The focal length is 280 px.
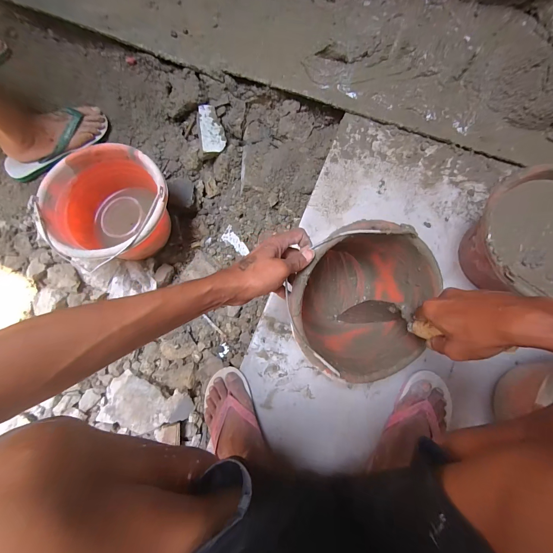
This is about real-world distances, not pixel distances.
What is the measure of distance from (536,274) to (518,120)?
38.4cm

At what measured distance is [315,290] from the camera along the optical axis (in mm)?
561

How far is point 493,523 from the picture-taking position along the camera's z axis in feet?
0.663

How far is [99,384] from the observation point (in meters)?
0.633

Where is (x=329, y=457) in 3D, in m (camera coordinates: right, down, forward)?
(0.104, 0.354, 0.546)

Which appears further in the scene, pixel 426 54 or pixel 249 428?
pixel 426 54

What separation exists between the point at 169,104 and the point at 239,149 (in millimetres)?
216

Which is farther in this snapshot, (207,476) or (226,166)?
(226,166)

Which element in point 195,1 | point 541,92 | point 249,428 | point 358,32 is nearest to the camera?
point 249,428

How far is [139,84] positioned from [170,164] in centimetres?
25.0

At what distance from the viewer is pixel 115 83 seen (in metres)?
0.757

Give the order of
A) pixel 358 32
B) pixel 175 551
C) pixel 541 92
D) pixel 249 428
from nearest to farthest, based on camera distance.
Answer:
pixel 175 551 < pixel 249 428 < pixel 541 92 < pixel 358 32

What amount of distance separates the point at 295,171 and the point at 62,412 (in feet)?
2.483

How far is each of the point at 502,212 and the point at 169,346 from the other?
693 millimetres

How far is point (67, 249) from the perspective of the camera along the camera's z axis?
0.506m

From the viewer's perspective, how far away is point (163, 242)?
65.4 centimetres

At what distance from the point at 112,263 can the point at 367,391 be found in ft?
2.054

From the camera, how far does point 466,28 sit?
608mm

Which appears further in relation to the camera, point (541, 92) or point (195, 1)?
point (195, 1)

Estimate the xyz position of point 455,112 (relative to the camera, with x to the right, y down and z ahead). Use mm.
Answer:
(396, -363, 615)

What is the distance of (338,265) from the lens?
565mm

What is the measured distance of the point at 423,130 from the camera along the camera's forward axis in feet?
2.058

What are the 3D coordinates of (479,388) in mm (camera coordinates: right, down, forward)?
(396, 218, 541)
